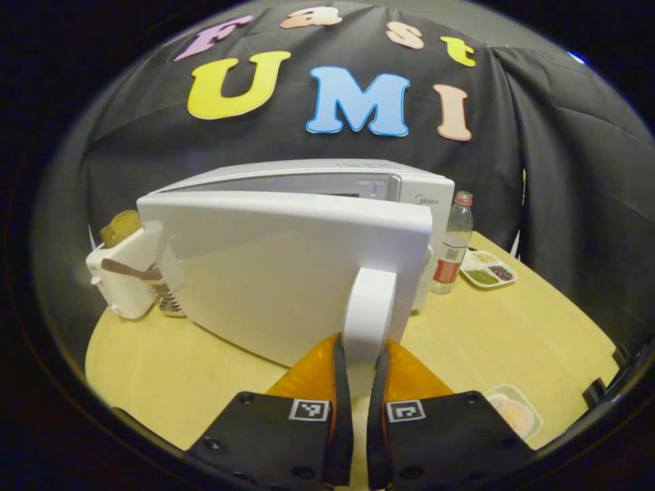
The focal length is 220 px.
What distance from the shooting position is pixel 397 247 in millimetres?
112

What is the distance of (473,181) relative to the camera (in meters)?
0.74

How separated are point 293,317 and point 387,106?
2.639ft

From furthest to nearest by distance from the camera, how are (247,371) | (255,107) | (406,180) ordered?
1. (255,107)
2. (247,371)
3. (406,180)

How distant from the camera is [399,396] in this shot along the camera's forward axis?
6.8 cm

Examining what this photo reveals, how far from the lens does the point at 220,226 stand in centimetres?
15.0

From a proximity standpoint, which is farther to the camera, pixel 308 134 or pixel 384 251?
pixel 308 134

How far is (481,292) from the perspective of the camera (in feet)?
1.28

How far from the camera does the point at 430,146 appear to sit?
0.69 meters

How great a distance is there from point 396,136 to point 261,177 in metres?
0.65

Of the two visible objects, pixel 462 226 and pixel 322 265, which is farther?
pixel 462 226

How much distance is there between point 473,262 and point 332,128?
641 mm

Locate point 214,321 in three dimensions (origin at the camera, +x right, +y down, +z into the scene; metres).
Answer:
(-0.159, 0.115, 0.255)

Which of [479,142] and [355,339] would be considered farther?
[479,142]

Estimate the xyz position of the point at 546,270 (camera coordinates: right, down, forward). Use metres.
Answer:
(0.893, 0.112, 0.548)

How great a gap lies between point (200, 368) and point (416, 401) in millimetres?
340

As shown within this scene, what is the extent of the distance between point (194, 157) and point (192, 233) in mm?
591

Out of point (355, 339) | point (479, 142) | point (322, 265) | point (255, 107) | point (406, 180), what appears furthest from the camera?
point (479, 142)

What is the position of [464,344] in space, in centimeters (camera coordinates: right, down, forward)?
(22.1, 18.9, 27.3)

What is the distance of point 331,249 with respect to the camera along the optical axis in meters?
0.13

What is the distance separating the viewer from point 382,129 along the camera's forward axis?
654mm

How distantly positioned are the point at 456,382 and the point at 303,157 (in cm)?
76.2

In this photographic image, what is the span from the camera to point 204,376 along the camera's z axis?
236mm
